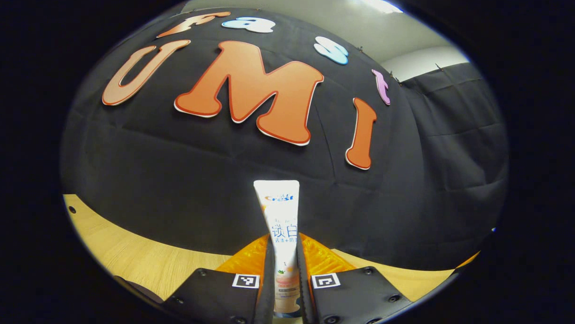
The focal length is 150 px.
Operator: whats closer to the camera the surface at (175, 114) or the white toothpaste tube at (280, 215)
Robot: the white toothpaste tube at (280, 215)
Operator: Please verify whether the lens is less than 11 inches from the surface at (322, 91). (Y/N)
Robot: N
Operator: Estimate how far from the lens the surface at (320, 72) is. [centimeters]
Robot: 48.0 centimeters
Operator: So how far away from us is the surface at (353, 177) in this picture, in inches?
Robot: 20.4 inches
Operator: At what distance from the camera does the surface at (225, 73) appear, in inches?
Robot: 13.2 inches
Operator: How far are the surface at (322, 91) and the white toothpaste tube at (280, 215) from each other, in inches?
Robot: 20.0 inches
